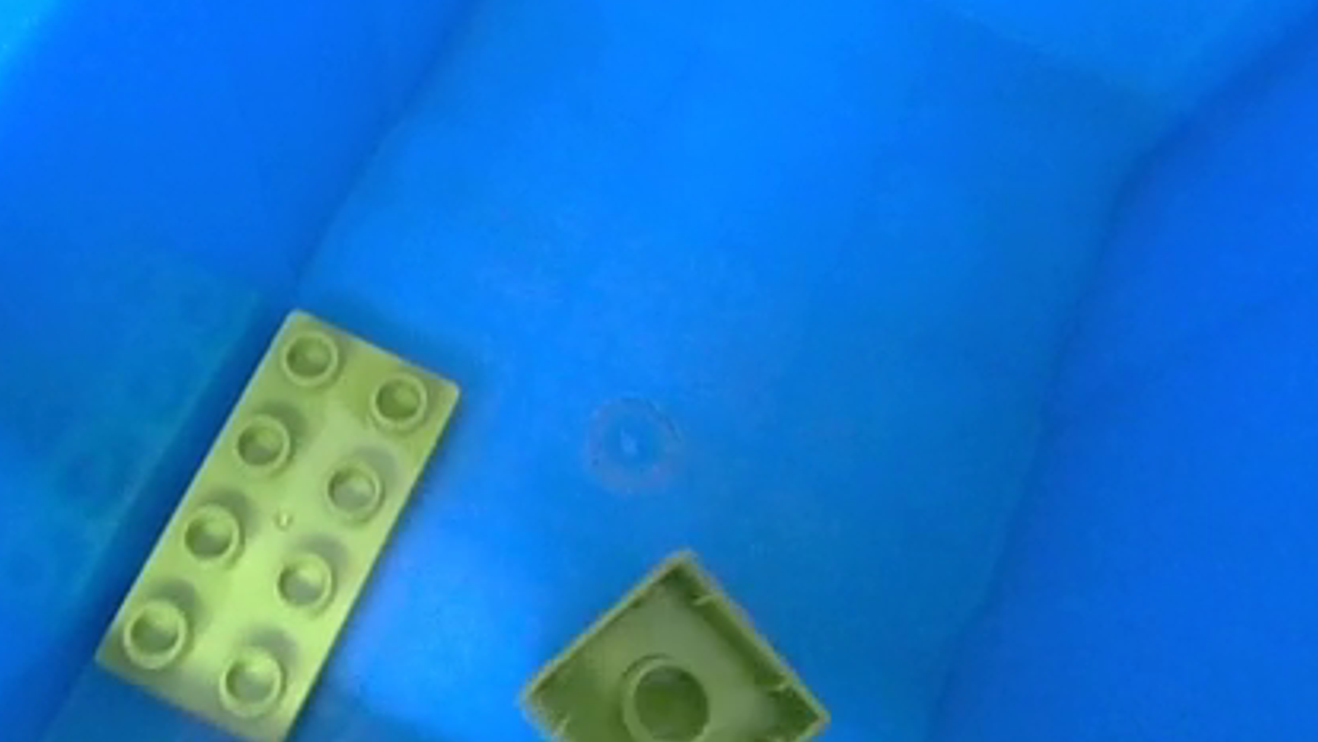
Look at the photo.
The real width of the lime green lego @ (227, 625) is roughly 3.1 cm.
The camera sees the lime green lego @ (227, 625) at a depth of 19.0 cm.
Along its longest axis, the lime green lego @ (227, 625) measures 6.3 cm.
